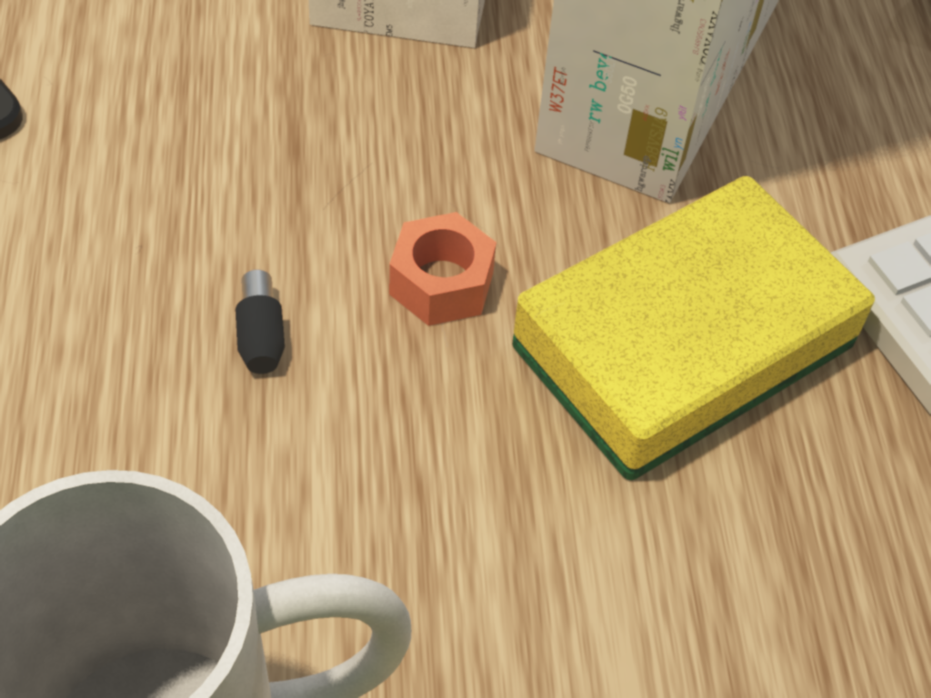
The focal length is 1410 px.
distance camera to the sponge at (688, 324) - 44.2 cm
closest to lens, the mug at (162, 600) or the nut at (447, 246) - the mug
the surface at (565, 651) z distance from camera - 40.6 cm
